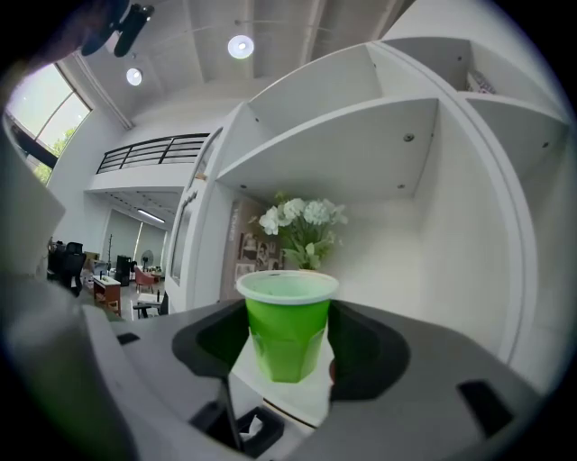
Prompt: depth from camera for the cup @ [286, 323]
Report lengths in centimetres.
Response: 6.7 cm

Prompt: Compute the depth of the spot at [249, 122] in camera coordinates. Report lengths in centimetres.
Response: 35.9 cm

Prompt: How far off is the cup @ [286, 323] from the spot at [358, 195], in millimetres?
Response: 302 mm

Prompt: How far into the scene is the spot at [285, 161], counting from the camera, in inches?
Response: 8.3 in

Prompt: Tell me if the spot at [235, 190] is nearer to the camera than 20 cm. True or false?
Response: false

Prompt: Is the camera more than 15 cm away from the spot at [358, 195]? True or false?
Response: true

